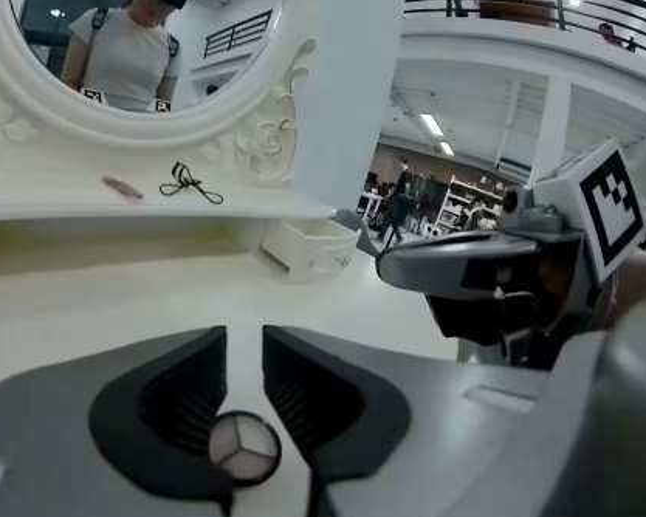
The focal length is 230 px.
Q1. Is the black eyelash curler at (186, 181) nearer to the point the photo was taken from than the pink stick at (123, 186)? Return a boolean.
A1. false

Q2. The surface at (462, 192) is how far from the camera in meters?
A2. 4.27 m

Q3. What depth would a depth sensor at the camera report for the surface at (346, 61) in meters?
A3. 0.50 m

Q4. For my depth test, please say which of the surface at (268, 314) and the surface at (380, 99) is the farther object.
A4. the surface at (380, 99)

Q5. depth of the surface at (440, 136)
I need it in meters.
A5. 3.80 m

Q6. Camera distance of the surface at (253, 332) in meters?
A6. 0.23 m

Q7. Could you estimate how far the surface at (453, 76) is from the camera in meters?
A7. 2.32 m

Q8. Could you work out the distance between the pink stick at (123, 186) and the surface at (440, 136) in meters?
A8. 4.75 m

